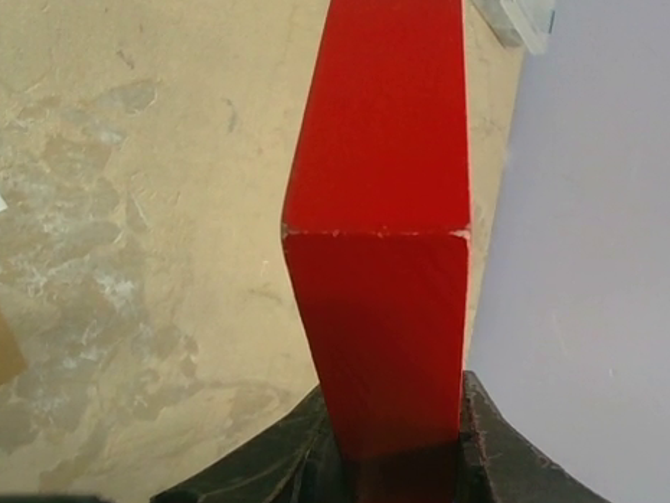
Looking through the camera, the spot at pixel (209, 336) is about 36.6 cm away.
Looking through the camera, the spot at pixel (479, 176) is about 68.7 cm away.
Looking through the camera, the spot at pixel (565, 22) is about 78.0 cm away.
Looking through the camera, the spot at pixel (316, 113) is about 8.1 cm away.
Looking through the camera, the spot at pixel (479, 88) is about 63.7 cm away.
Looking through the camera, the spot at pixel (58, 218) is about 27.9 cm away.
